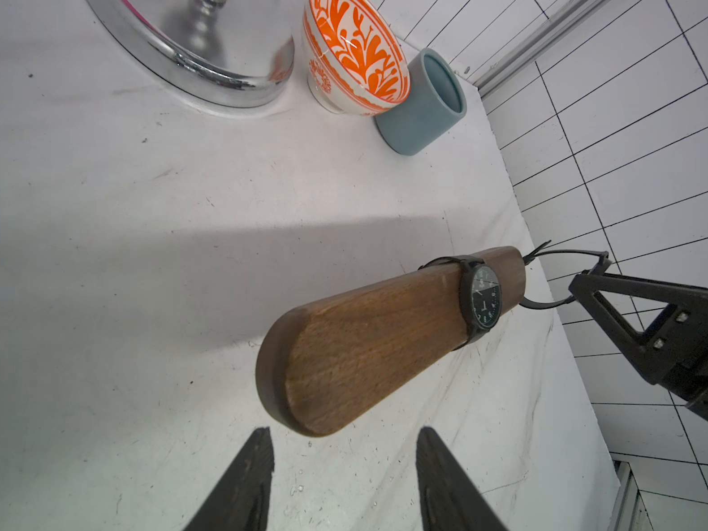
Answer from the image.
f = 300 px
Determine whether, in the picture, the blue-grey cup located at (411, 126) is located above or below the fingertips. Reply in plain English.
The blue-grey cup located at (411, 126) appears above the fingertips in the picture.
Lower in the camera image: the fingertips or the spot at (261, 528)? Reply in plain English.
The spot at (261, 528) is lower in the camera image.
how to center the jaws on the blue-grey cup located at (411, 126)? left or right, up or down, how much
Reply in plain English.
For a straight-on approach to the blue-grey cup located at (411, 126), shift the end effector 77 mm to the right and 71 mm up.
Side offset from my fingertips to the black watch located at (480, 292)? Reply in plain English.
The off-center distance of the black watch located at (480, 292) from the gripper centerline is 93 mm to the right.
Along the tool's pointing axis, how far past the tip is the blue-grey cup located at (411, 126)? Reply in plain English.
Projected onto the approach axis, the distance from the fingertips to the blue-grey cup located at (411, 126) comes to 285 mm.
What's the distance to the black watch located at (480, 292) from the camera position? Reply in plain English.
Measured from the camera, the black watch located at (480, 292) is 197 mm away.
